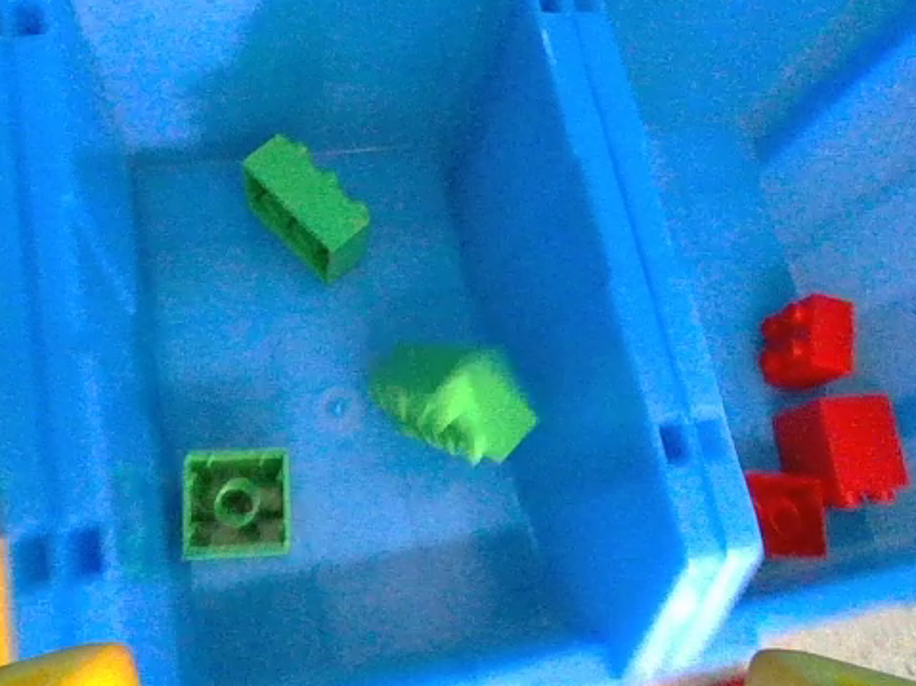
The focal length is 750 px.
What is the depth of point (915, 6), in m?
0.259
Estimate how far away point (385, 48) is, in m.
0.257
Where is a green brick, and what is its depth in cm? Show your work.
Position in the image: (456, 398)
Opposite edges: (434, 443), (476, 349)
Apparent span = sqrt((476 - 434)^2 + (443 - 349)^2) = 103 px
Real span: about 3.3 cm
Depth = focal length * real span / apparent span = 750 * 3.3 / 103 = 24.0 cm
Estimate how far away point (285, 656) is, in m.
0.263
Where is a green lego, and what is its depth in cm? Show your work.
Position in the image: (299, 201)
Opposite edges: (250, 154), (360, 257)
Apparent span = sqrt((360 - 250)^2 + (257 - 154)^2) = 151 px
Real span: about 5.4 cm
Depth = focal length * real span / apparent span = 750 * 5.4 / 151 = 26.8 cm
